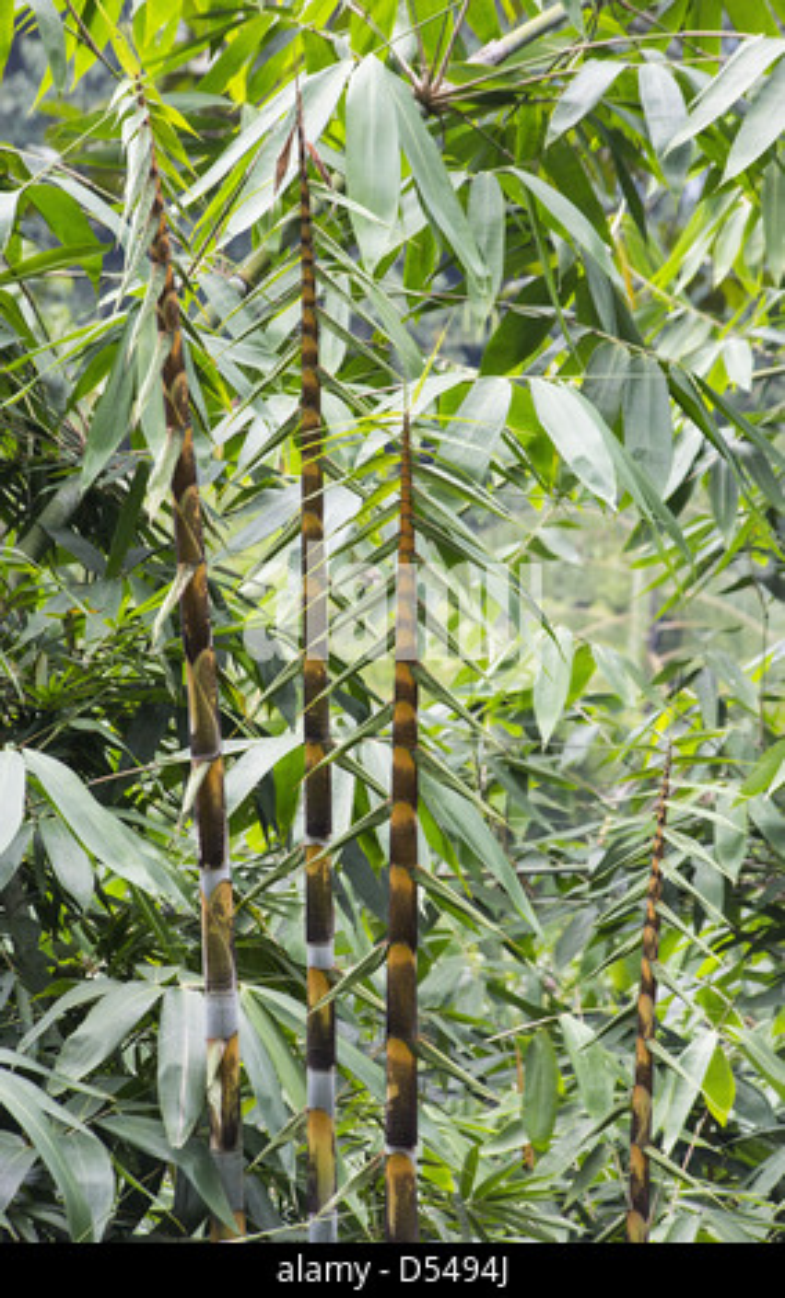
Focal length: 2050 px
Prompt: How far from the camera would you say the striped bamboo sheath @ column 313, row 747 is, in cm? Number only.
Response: 230.0

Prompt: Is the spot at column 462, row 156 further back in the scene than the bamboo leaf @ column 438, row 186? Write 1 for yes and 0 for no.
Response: 1

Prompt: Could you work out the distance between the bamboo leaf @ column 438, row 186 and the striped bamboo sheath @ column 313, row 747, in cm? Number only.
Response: 82.7

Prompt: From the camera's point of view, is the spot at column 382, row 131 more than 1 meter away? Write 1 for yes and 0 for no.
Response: 1

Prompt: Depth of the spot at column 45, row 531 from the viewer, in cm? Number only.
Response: 314.7

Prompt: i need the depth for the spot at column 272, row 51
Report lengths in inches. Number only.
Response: 131.1

